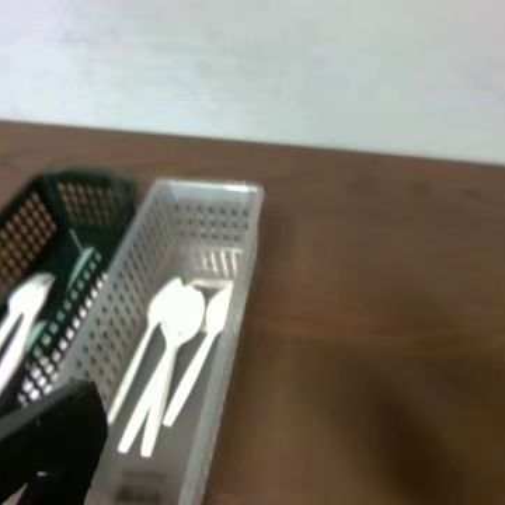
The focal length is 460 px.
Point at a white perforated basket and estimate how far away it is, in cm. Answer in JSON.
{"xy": [190, 240], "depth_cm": 55.0}
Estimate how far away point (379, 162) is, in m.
0.685
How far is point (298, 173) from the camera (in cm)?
66.1
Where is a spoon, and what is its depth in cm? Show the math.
Position in the image: (198, 359)
Edge pixels: (173, 423), (227, 287)
Span in the image = sqrt((227 - 173)**2 + (423 - 287)**2) = 146 px
True span ~ 15.2 cm
Depth = focal length * true span / span in the image = 460 * 15.2 / 146 = 47.9 cm
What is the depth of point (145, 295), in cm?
48.8
